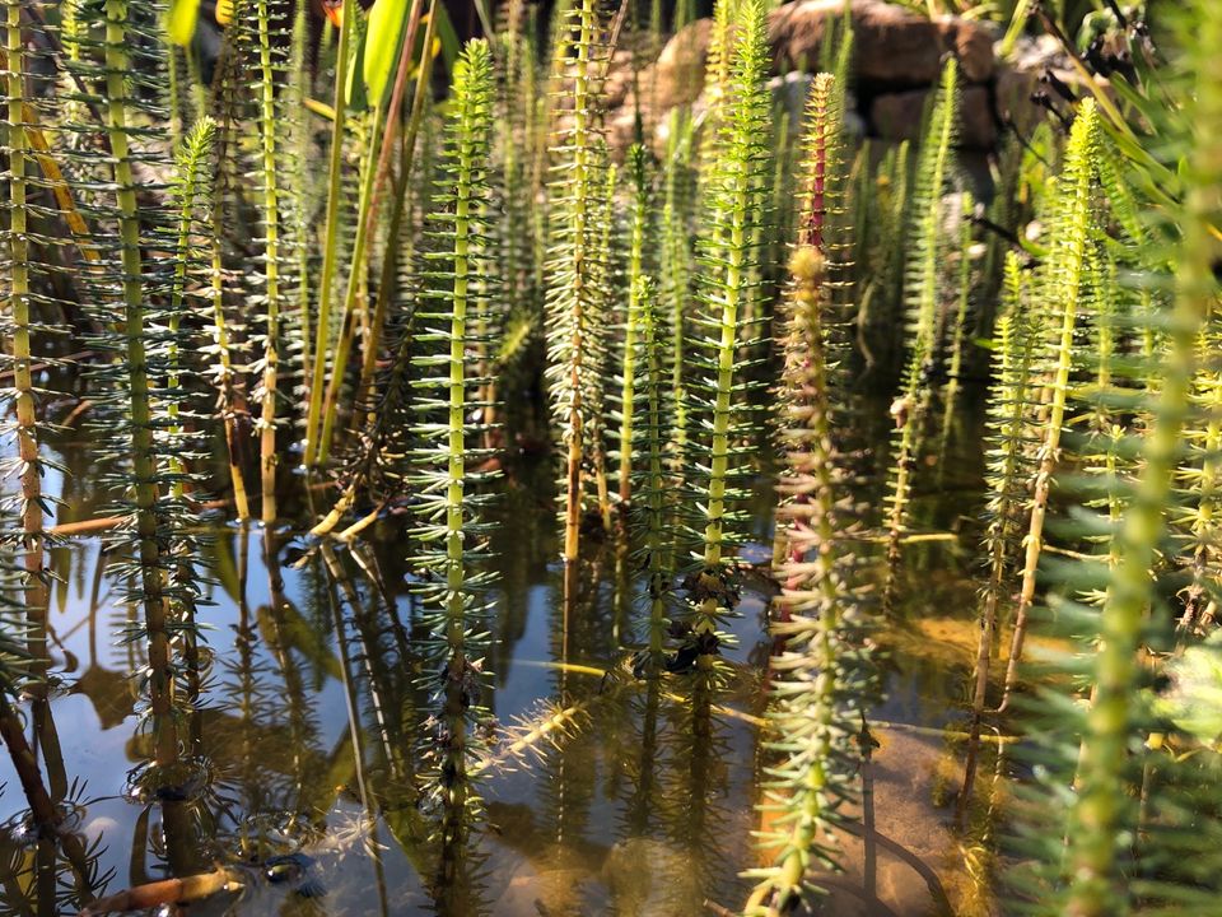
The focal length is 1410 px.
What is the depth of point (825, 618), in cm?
37.1
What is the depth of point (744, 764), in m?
0.51
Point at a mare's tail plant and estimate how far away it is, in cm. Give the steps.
Pixel: (458, 434)
Endpoints: (446, 836), (477, 40)
Size in the image = √((477 − 446)² + (836 − 40)²) = 797 px
Physical size ≈ 26.5 cm
Distance from the camera = focal length × physical size / size in the image = 1410 × 26.5 / 797 = 46.9 cm
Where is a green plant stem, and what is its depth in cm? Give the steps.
Pixel: (1059, 375)
Endpoints: (998, 711), (1090, 105)
Size in the image = √((1090 − 998)² + (711 − 105)²) = 613 px
Physical size ≈ 22.6 cm
Distance from the camera = focal length × physical size / size in the image = 1410 × 22.6 / 613 = 52.0 cm
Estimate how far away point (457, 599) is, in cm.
47.3
